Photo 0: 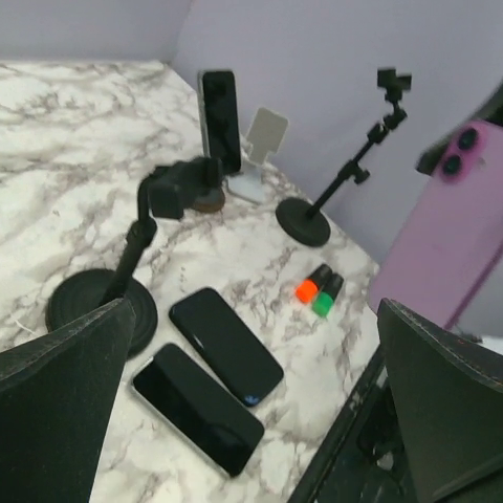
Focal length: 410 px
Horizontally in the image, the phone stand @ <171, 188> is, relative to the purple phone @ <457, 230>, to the left.
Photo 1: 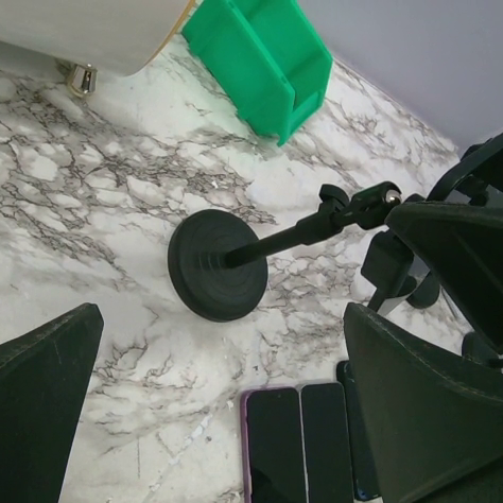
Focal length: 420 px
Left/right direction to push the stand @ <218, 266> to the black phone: right.
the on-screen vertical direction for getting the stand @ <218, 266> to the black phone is down
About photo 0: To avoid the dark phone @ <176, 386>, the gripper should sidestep right.
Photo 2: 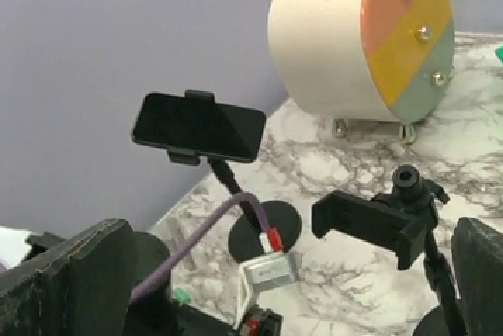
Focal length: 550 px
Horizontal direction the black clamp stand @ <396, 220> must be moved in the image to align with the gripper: left.
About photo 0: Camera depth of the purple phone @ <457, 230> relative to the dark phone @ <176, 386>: closer.
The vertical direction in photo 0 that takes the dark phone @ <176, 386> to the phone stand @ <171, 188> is up.
